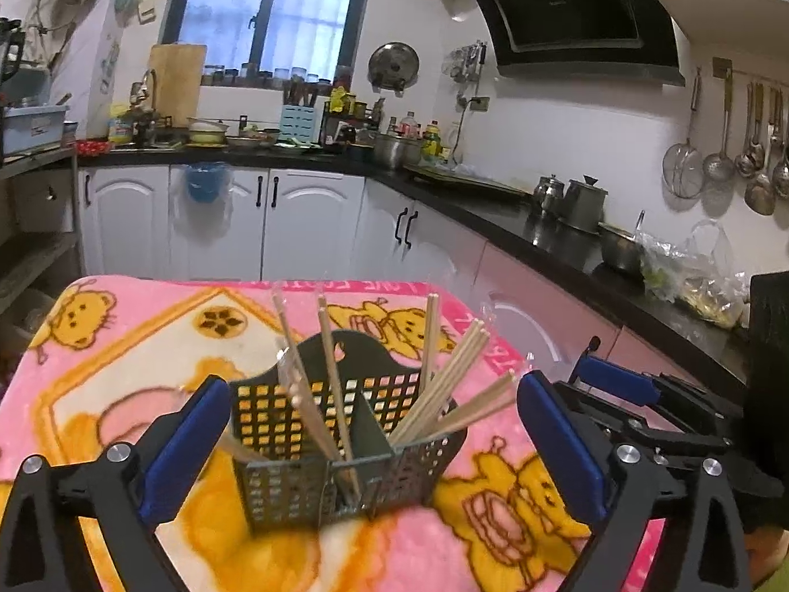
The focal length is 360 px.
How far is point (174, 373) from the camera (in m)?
0.39
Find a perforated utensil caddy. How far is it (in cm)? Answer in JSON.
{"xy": [294, 490], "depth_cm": 22.1}
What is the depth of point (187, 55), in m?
1.39
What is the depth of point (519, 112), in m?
1.33
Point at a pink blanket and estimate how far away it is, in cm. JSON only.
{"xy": [443, 583], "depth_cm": 21.4}
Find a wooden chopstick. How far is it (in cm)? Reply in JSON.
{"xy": [431, 334], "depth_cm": 30.0}
